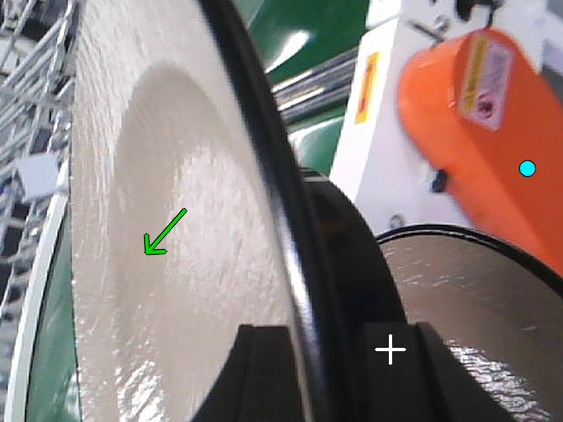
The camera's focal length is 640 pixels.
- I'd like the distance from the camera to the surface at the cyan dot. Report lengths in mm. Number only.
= 582
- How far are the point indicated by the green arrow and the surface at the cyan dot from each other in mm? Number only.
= 447
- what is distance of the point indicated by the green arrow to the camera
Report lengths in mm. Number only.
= 233
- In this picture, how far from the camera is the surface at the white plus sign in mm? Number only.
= 99
